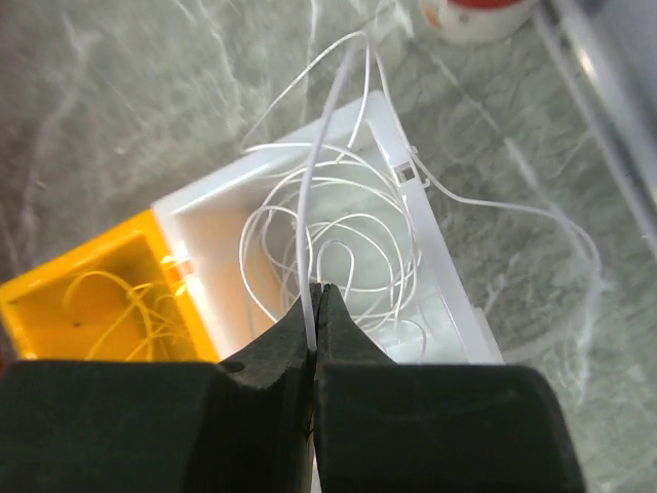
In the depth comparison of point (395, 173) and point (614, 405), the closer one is point (395, 173).
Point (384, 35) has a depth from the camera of 23cm.
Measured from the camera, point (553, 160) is 22cm away.
